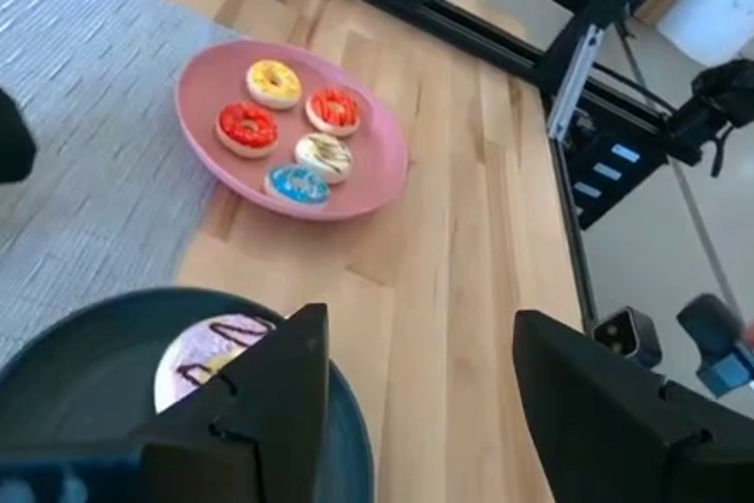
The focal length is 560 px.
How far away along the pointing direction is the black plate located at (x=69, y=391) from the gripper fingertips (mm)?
140
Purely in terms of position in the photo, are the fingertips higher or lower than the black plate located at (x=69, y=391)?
higher
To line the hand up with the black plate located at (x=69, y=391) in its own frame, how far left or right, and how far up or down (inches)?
6.6 to the left and 4.5 down
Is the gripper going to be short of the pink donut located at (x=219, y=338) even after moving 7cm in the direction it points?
yes
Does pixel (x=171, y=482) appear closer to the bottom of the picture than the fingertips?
yes
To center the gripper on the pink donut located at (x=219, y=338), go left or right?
left
